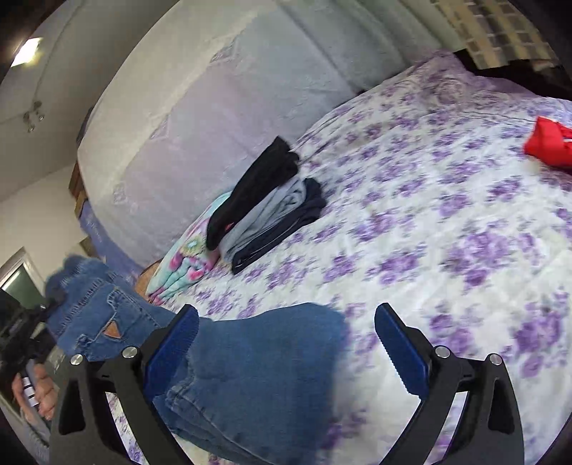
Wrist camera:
Input: The cloth-covered headboard at (200, 118) — depth? (in cm) No need to be exact. Write not visible for anything that's not in the picture.
Output: 76 centimetres
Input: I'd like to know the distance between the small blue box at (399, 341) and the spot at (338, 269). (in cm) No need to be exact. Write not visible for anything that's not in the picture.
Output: not visible
Input: In this picture, how far from the camera is the spot at (204, 72)? (in cm) No need to be exact.
Output: 66 centimetres
Input: How much distance separates the camera from the folded turquoise floral blanket? (in cm) No need to be exact. Write not visible for anything that's not in the picture.
Output: 61 centimetres
